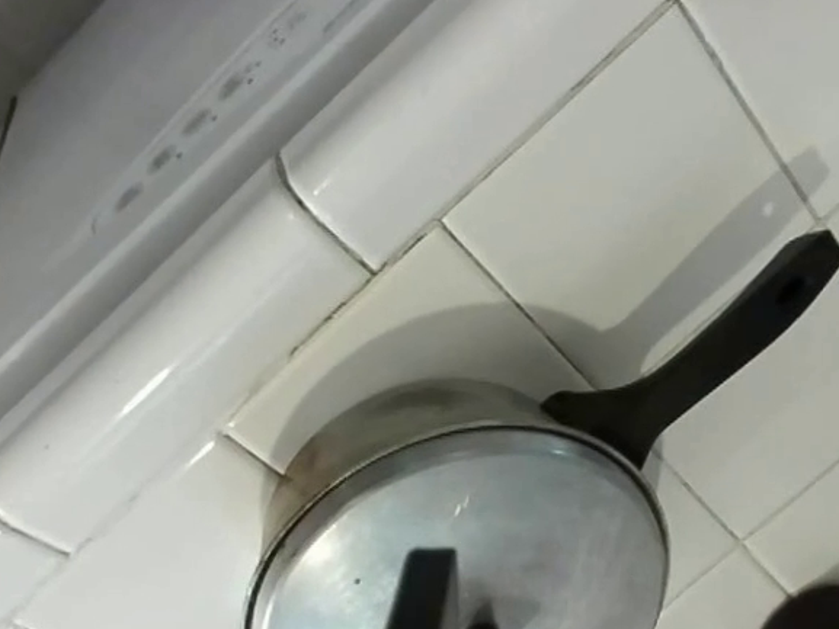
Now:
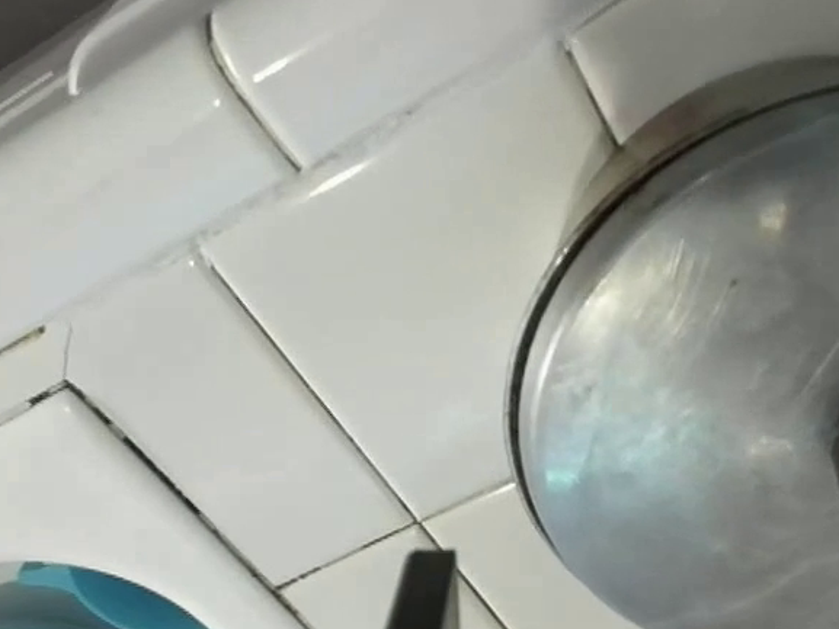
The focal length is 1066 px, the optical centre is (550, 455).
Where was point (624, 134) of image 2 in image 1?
[282, 467]
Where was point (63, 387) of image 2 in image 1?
out of view
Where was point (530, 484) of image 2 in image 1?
out of view
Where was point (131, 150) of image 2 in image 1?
out of view
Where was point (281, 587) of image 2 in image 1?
out of view
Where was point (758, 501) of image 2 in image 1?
out of view
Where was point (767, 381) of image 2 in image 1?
hidden
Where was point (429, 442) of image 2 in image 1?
out of view
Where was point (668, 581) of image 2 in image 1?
out of view
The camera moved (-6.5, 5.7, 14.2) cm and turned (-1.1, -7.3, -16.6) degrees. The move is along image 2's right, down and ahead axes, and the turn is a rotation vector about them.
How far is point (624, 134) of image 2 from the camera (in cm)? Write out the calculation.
Same point in image 1: (282, 467)
Lens distortion: small
Without the rotation = (282, 467) rotated by (1.1, 7.3, 16.6) degrees = (431, 391)
Disparity in y = 391 - 134 = 257 px
Pixels from centre = 391 - 455 = -64 px
Depth = (focal length * move down - pixels from centre * move ahead) / disparity = (1066 * 5.7 - (-64) * 14.2) / 257 = (6076.2 - (-908.8)) / 257 = 6985 / 257 = 27.2 cm
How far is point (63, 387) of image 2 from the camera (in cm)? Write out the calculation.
Same point in image 1: out of view, so can't triangulate
Depth: about 30.9 cm
